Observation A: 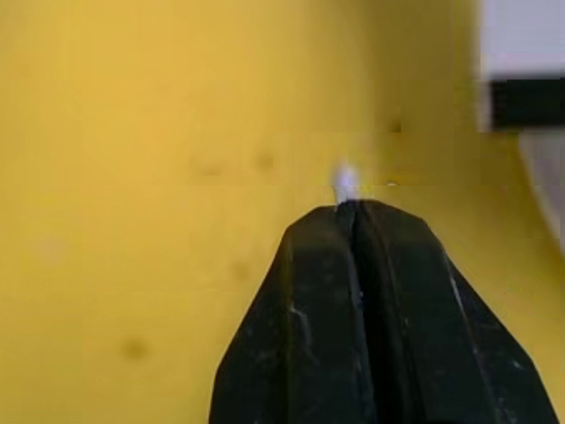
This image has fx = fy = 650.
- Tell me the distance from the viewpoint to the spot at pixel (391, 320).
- 69mm
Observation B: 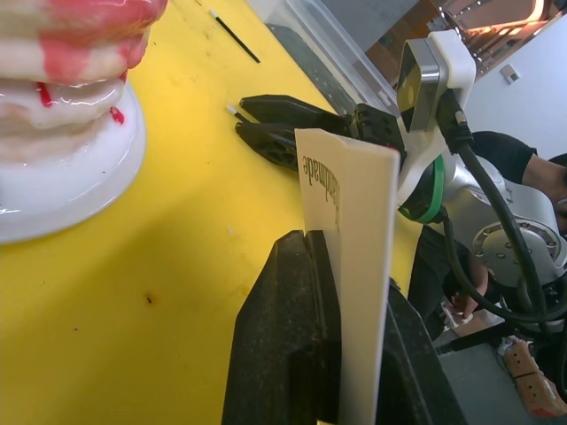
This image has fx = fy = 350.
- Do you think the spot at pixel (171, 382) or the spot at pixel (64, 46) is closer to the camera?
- the spot at pixel (64, 46)
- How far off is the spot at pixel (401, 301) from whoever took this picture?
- 66mm
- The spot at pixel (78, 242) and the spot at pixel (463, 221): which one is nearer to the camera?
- the spot at pixel (78, 242)
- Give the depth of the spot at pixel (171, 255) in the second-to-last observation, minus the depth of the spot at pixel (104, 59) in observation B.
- 50mm
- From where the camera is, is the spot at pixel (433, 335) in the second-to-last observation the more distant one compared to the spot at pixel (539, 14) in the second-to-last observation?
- no
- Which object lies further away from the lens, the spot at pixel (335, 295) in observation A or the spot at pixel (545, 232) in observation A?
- the spot at pixel (545, 232) in observation A
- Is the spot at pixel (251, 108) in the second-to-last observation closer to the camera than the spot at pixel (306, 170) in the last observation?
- no
